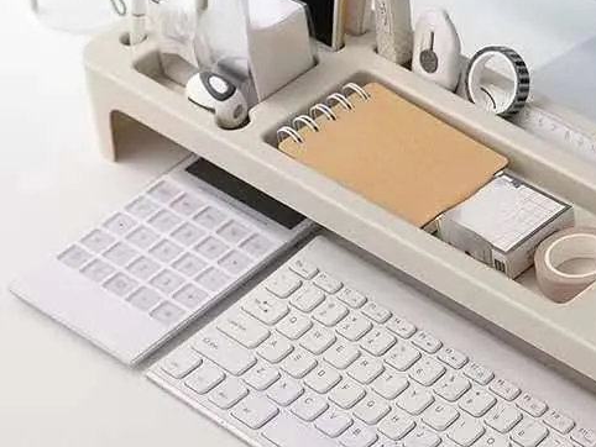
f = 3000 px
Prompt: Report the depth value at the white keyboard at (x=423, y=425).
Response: 1.36 m

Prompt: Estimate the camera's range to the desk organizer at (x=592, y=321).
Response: 1.33 m

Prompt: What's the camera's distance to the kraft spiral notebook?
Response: 1.43 m

